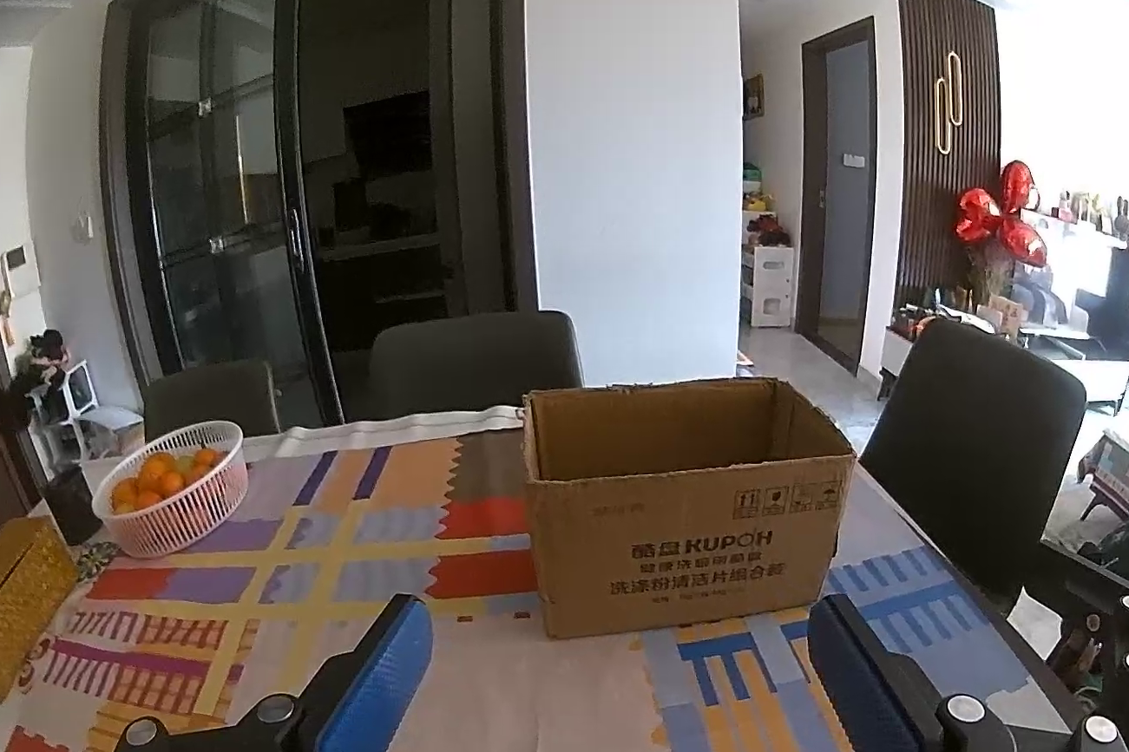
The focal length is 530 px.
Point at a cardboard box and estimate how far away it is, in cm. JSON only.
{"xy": [680, 502], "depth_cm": 34.5}
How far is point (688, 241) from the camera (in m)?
1.43
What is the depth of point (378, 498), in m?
0.59
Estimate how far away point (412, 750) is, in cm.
30.9
